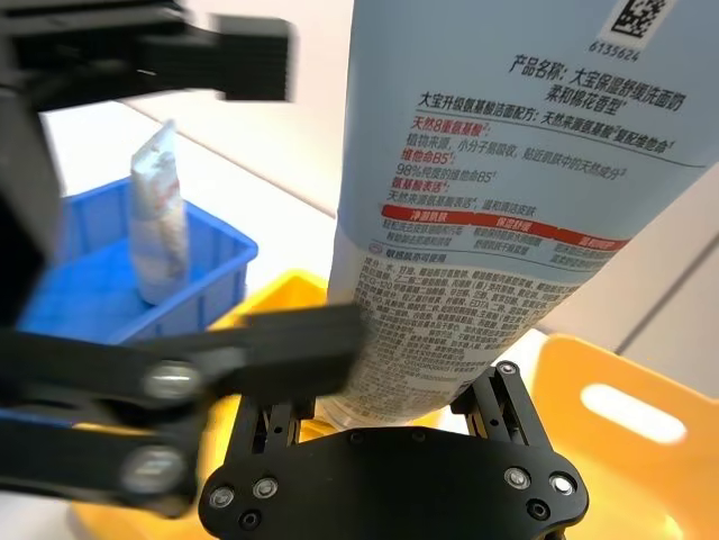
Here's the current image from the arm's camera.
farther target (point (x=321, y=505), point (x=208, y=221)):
point (x=208, y=221)
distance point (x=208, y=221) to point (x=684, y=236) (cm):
47
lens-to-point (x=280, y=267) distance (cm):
52
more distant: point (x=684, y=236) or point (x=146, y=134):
point (x=146, y=134)
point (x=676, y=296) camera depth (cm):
46
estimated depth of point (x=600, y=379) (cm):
37
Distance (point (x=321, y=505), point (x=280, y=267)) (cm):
44
